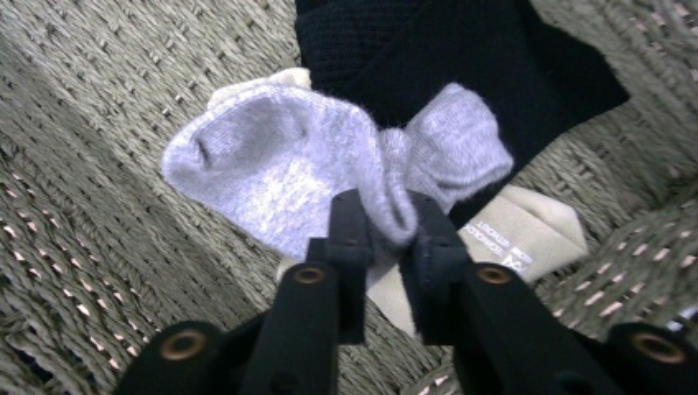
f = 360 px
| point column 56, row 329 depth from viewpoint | 13.9 centimetres |
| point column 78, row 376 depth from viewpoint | 13.4 centimetres |
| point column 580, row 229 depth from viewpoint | 15.2 centimetres |
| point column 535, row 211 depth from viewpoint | 15.1 centimetres |
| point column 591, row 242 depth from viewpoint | 16.0 centimetres |
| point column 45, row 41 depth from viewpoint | 17.9 centimetres |
